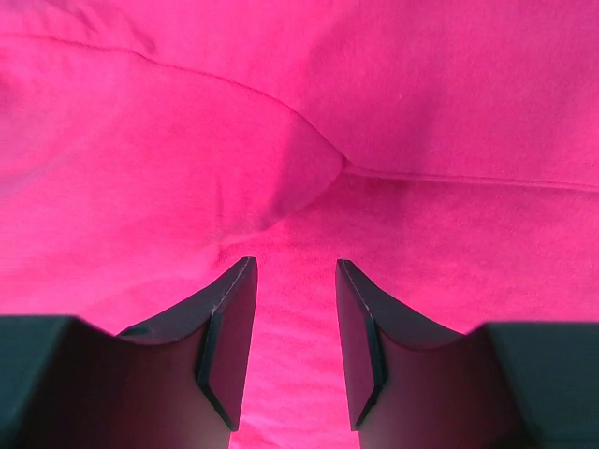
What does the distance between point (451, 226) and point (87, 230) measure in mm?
213

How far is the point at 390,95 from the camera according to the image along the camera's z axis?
0.476 ft

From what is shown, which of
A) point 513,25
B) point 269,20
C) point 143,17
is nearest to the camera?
point 513,25

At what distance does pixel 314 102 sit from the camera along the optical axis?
0.154m

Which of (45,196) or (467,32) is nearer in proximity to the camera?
(467,32)

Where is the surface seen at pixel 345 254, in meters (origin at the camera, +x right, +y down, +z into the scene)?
(0.021, 0.015, 0.176)

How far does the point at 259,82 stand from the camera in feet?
0.530

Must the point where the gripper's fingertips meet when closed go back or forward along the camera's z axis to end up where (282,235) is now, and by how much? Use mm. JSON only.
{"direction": "forward", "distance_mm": 34}

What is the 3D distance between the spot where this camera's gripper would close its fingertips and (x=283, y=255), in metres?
0.039

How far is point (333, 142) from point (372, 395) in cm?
10.8

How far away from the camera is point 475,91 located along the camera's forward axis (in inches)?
5.32

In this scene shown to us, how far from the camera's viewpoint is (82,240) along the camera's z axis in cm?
23.5

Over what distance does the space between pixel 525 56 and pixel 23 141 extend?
272mm

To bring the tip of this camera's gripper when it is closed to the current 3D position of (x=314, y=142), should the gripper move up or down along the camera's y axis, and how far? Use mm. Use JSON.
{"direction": "up", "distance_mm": 53}

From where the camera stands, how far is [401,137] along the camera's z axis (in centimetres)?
14.8

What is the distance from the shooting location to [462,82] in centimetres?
13.6

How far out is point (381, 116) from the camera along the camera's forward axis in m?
0.148

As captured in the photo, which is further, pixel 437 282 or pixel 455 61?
pixel 437 282

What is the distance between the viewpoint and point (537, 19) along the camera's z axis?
4.84 inches

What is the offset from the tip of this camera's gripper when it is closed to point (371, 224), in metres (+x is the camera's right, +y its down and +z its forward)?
(0.034, -0.018, 0.017)

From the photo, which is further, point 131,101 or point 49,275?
point 49,275

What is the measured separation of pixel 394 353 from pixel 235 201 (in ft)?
0.452

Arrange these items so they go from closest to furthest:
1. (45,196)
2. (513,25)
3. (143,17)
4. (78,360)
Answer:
(78,360)
(513,25)
(143,17)
(45,196)

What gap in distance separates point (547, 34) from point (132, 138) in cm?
19.1

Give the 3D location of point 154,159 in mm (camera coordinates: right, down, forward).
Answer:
(-78, -35, 196)

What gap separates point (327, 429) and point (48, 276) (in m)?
0.216

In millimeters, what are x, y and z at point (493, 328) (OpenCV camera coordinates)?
(19, 10, 35)
